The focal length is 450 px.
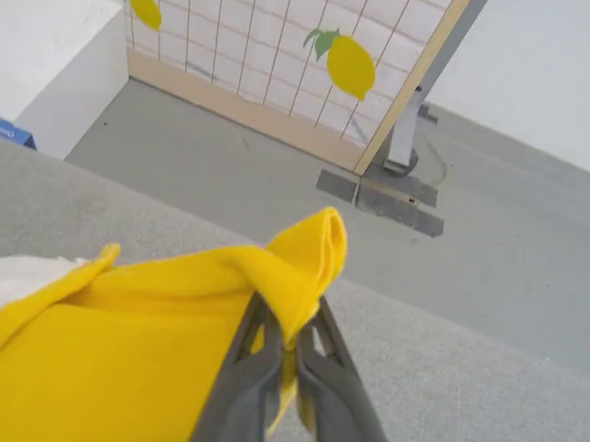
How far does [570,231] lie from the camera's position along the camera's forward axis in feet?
3.12

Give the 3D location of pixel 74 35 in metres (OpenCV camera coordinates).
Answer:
(-0.333, -0.281, 0.674)

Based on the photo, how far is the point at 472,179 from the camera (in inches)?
37.61

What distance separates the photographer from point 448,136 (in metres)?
0.98

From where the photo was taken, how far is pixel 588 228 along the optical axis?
0.97m

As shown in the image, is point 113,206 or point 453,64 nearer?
point 113,206

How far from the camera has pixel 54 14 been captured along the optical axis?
690 mm

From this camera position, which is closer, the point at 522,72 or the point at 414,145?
the point at 522,72

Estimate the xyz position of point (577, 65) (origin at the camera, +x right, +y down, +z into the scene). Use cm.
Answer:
(47.1, -25.9, 78.2)

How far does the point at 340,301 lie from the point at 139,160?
0.56 metres

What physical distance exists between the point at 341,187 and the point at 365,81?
20.8cm

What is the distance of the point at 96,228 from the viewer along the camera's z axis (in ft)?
0.94

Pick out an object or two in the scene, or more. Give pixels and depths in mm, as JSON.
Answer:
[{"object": "white box", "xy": [4, 49], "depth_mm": 628}]

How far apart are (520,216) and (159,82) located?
29.87 inches

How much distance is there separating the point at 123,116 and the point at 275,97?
0.922ft

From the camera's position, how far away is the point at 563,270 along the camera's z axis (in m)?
0.89

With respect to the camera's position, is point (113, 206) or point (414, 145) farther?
point (414, 145)

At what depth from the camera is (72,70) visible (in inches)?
25.96
